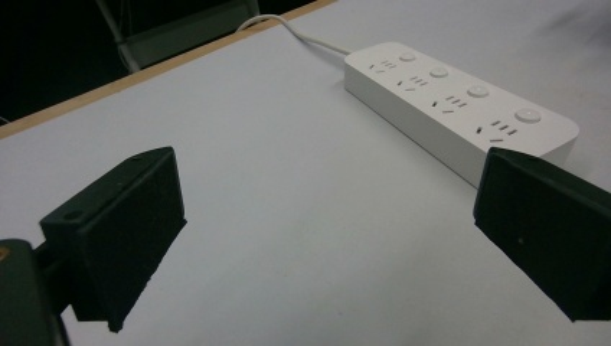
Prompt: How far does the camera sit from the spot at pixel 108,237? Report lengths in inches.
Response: about 2.6 inches

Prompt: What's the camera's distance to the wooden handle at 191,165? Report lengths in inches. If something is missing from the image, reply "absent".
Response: absent

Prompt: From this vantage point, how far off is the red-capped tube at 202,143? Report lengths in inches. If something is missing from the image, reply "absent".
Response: absent

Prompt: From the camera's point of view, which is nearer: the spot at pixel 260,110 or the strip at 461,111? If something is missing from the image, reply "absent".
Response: the strip at 461,111

